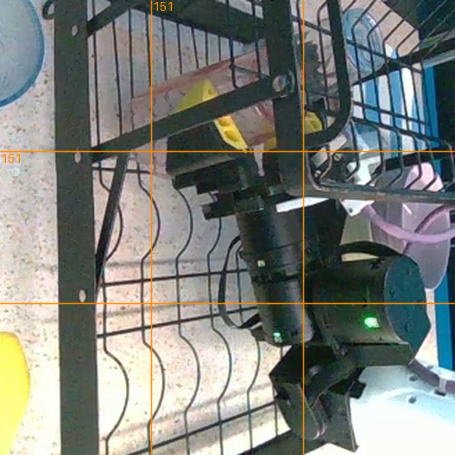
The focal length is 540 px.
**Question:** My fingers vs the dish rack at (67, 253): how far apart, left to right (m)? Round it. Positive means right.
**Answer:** -0.16

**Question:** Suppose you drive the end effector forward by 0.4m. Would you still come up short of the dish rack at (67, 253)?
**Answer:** No.

